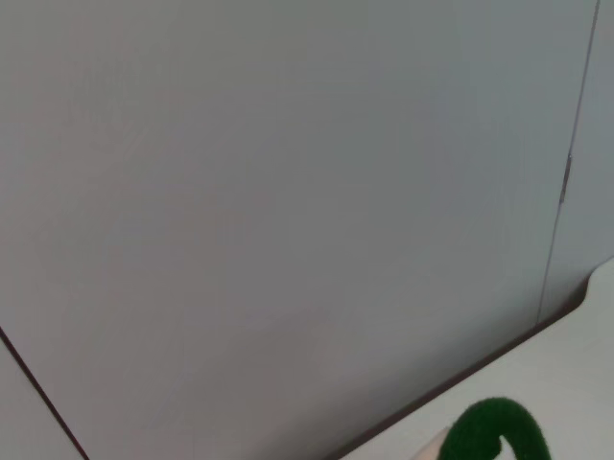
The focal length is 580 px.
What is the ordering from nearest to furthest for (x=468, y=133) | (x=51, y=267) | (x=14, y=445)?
(x=51, y=267)
(x=14, y=445)
(x=468, y=133)

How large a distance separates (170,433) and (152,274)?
0.130 m

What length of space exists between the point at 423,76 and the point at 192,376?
0.227 m

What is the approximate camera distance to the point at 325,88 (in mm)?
305

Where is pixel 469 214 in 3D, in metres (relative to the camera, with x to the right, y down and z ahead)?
(0.122, -0.013, 0.424)

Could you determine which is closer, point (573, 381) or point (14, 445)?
point (14, 445)

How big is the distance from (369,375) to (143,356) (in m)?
0.199

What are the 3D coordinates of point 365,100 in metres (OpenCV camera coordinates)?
(0.035, -0.073, 0.322)

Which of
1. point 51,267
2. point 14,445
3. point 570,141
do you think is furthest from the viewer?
point 570,141

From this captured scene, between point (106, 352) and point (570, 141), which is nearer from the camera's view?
point (106, 352)

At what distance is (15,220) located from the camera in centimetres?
25.9

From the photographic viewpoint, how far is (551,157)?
0.438m

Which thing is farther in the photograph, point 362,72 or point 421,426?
point 421,426

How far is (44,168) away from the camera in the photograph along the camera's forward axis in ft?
0.831

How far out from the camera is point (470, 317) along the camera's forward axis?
0.498 metres

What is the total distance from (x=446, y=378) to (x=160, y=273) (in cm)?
31.9

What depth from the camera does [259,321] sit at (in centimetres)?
37.0

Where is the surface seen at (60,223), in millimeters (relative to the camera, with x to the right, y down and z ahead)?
(-110, -4, 270)

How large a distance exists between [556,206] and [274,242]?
261 mm

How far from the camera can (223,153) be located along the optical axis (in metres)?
0.294

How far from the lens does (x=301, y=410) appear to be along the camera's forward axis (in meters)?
0.442

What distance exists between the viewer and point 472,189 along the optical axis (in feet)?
1.346

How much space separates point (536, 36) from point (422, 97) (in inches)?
3.49
